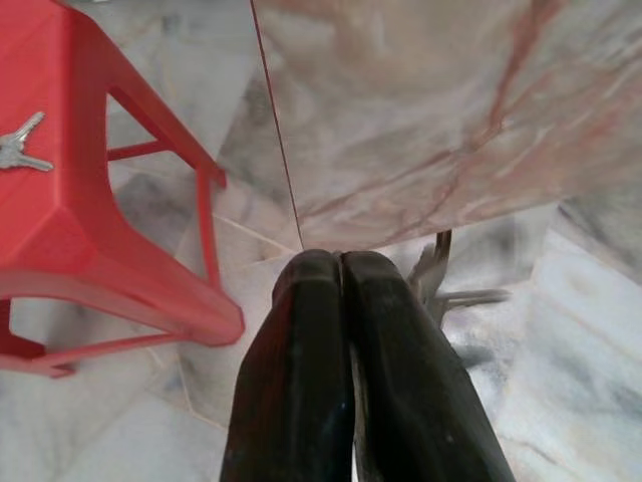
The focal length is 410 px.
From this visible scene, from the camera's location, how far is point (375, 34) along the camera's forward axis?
16.1 centimetres

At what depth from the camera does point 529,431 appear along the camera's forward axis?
2.073 feet

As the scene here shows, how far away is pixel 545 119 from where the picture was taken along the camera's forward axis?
0.892 feet

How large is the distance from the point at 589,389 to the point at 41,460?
0.872m

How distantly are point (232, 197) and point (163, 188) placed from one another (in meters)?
0.138

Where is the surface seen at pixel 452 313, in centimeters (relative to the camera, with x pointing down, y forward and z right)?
(12.9, 69.0, 22.6)

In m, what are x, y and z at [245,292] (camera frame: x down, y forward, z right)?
(0.096, 0.714, -0.131)

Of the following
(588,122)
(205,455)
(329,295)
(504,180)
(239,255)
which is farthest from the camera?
(239,255)

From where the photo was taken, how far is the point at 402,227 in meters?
0.398

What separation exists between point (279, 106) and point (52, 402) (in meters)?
0.712

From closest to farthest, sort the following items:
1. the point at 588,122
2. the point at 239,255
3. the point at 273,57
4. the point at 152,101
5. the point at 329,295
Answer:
the point at 329,295 < the point at 273,57 < the point at 588,122 < the point at 152,101 < the point at 239,255

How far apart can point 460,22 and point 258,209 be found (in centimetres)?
62.5

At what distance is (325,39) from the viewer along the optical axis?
15.6 cm

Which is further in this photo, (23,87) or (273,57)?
(23,87)

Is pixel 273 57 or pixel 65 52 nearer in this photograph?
pixel 273 57

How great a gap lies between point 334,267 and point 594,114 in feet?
0.980

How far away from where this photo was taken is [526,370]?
659 mm

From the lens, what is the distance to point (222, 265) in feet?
2.402

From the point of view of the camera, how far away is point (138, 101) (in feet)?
1.544

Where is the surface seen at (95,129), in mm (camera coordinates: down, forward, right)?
(-93, 347, -192)

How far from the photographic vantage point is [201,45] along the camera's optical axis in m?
0.872

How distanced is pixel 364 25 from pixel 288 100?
4.6 centimetres
